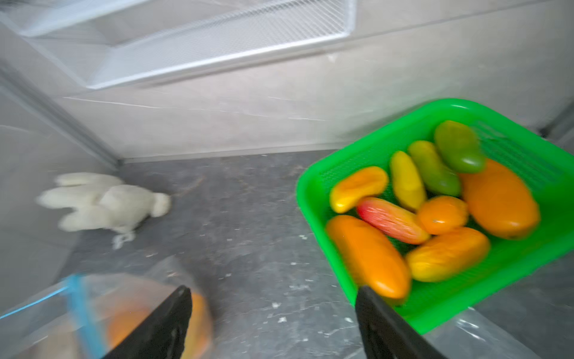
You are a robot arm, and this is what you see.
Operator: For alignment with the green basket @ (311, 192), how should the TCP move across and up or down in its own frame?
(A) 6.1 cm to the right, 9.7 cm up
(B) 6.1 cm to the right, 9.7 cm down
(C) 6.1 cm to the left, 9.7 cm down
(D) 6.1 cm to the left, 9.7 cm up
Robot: B
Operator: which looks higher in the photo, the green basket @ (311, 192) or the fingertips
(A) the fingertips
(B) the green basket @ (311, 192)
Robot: B
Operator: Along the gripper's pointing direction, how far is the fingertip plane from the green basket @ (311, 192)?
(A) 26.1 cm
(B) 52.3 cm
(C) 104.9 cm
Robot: A
